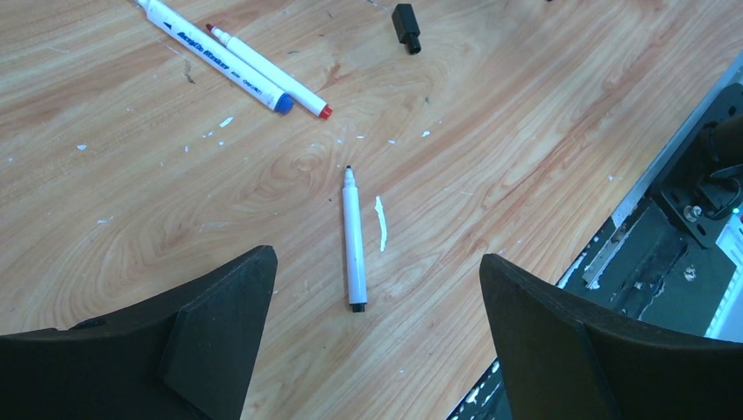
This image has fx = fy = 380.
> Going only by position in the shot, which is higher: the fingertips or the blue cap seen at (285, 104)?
The blue cap seen at (285, 104).
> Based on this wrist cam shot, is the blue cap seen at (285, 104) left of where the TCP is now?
Yes.
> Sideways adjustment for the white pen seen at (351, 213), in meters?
0.016 m left.
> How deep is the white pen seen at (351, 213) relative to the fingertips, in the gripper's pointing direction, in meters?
0.058 m.
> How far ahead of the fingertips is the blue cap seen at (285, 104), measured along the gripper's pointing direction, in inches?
4.2 in.
